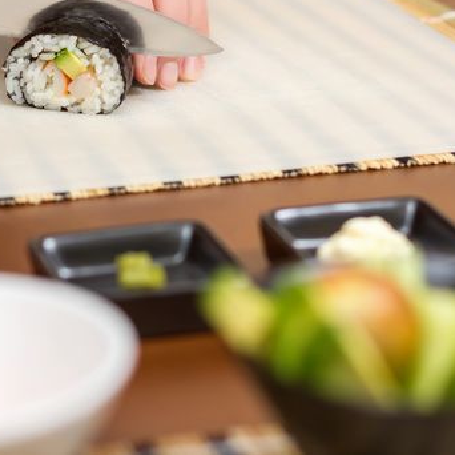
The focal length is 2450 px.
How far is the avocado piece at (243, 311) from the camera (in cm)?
81.5
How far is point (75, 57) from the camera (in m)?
1.136
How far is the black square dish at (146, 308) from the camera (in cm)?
95.0
